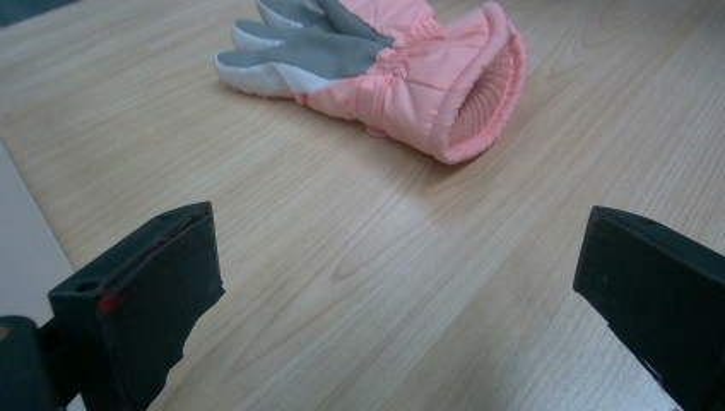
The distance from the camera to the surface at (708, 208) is 6.3 inches.
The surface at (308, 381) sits 5.2 inches from the camera.
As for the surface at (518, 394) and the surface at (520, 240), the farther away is the surface at (520, 240).
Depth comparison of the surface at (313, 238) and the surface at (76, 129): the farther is the surface at (76, 129).
